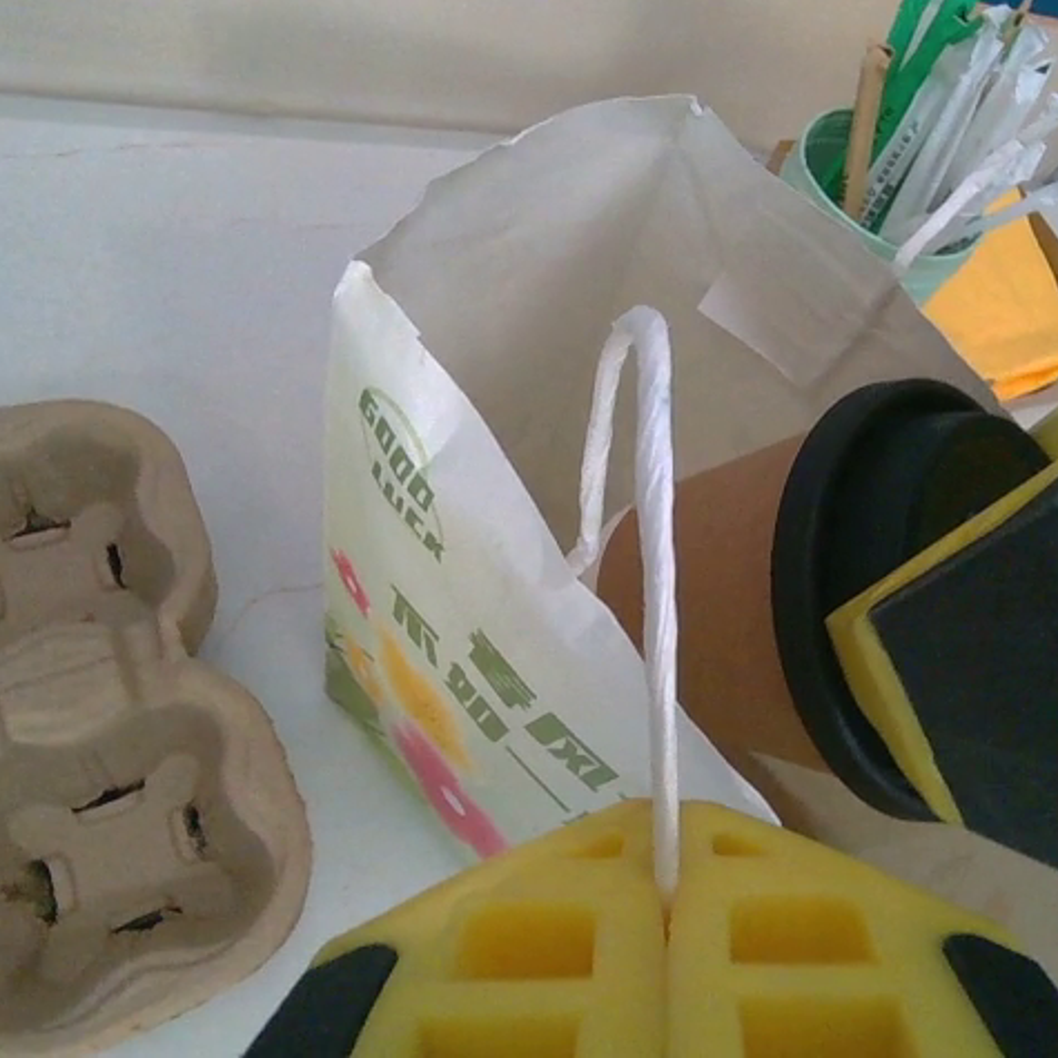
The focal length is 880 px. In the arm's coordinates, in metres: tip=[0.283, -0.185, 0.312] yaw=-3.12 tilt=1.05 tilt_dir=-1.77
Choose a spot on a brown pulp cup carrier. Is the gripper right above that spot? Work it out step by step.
Brown pulp cup carrier: at (128, 851)
Going straight down, the gripper lands at: (393, 1003)
Gap right in the picture ≈ -0.097 m
Gap up in the picture ≈ 0.042 m
Picture right, in the arm's axes = (cos(yaw), sin(yaw)) = (cos(-3.12), sin(-3.12)) = (-1.000, -0.022)
Picture up, in the arm's axes = (-sin(yaw), cos(yaw)) = (0.022, -1.000)
Move = gap right * picture right + gap up * picture up = -0.097 * (-1.000, -0.022) + 0.042 * (0.022, -1.000) = (0.098, -0.040) m
Goal = tip + move = (0.283, -0.185) + (0.098, -0.040) = (0.381, -0.225) m
Length of the move = sqrt(0.098^2 + (-0.040)^2) = 0.106 m
Lined up (within 0.02 m)? 0.106 >= 0.02, so no
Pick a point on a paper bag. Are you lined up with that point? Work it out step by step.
Paper bag: at (493, 673)
Going straight down, the gripper lands at: (393, 1003)
Gap right in the picture ≈ -0.008 m (as if seen from straight overhead; perspective puts the point's pixel right of the landing spot)
Gap up in the picture ≈ 0.050 m
Picture right, in the arm's axes = (cos(yaw), sin(yaw)) = (cos(-3.12), sin(-3.12)) = (-1.000, -0.022)
Picture up, in the arm's axes = (-sin(yaw), cos(yaw)) = (0.022, -1.000)
Move = gap right * picture right + gap up * picture up = -0.008 * (-1.000, -0.022) + 0.050 * (0.022, -1.000) = (0.009, -0.050) m
Goal = tip + move = (0.283, -0.185) + (0.009, -0.050) = (0.292, -0.235) m
Length of the move = sqrt(0.009^2 + (-0.050)^2) = 0.051 m
Lined up (within 0.02 m)? 0.051 >= 0.02, so no
